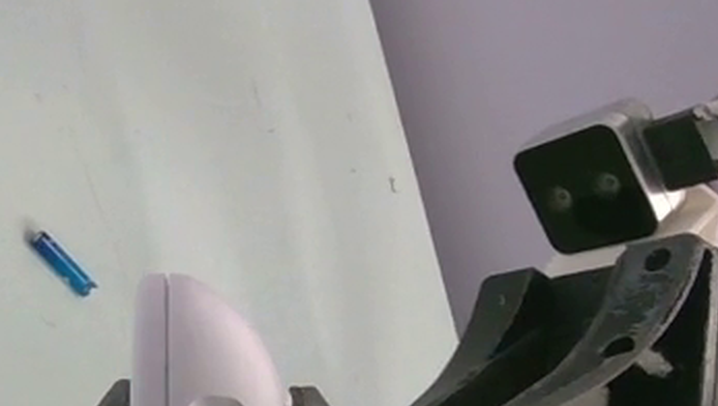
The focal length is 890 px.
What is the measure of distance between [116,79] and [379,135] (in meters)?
0.346

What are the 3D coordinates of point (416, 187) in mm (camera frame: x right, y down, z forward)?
(52, -13, 887)

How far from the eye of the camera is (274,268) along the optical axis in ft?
2.080

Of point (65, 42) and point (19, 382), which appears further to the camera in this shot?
point (65, 42)

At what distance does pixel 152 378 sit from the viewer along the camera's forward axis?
0.099 meters

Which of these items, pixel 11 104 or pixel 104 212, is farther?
pixel 104 212

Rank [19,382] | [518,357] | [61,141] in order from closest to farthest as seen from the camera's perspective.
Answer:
1. [518,357]
2. [19,382]
3. [61,141]

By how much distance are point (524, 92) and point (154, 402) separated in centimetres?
82.9

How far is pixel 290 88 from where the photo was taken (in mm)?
726

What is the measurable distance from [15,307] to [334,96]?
0.418 m

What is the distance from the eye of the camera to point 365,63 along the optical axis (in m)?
0.864

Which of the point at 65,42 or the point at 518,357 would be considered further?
the point at 65,42

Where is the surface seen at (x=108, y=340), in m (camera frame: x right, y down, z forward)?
(-0.138, 0.075, 0.473)

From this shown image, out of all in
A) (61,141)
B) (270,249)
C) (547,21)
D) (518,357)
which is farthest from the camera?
(547,21)

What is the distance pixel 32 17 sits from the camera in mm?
495

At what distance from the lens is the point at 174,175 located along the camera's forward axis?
0.567 metres

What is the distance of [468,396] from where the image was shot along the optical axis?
9.97 inches

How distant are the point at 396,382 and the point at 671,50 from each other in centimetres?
38.1

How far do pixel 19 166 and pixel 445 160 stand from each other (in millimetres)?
546

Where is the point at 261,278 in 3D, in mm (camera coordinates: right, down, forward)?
(-69, 53, 617)

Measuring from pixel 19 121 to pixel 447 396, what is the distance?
1.025 ft

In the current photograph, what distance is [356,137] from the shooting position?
0.804 metres

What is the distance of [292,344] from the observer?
62.8cm
